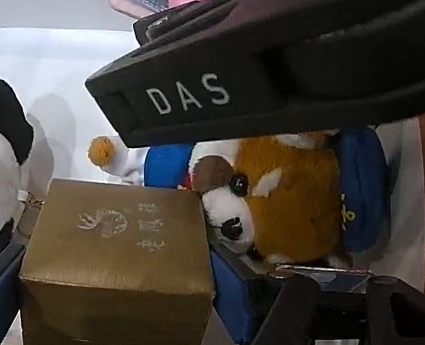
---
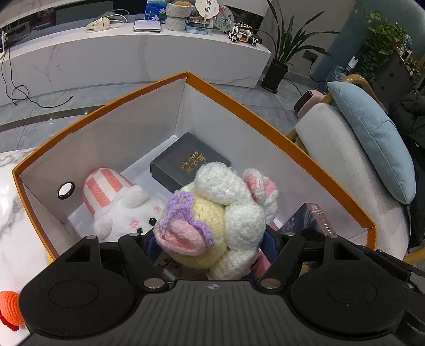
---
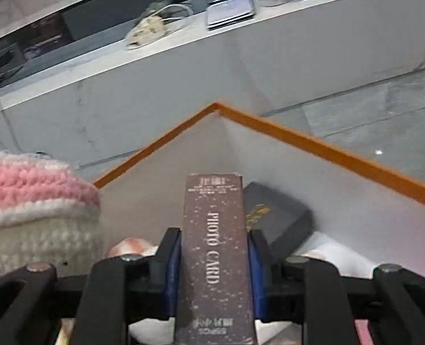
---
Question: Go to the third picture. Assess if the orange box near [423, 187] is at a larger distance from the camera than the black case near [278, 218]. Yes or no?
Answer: No.

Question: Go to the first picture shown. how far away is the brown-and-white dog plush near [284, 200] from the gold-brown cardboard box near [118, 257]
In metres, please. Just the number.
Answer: 0.06

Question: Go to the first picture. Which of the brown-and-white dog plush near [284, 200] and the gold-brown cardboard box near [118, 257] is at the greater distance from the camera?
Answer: brown-and-white dog plush

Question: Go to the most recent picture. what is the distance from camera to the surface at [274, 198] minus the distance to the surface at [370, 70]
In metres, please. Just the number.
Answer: -0.85

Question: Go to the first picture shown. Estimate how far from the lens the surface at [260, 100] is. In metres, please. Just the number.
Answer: 0.08

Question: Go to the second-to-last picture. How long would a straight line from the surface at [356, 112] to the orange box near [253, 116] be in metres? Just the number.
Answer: 0.47

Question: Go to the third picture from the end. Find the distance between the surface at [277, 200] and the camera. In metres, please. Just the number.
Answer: 0.16

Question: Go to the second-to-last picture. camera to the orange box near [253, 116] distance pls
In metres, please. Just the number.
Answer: 0.20

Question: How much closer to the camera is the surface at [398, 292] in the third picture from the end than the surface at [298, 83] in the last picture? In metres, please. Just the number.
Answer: 1.17

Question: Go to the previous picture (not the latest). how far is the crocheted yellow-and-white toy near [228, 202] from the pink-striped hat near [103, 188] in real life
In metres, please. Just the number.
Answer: 0.12

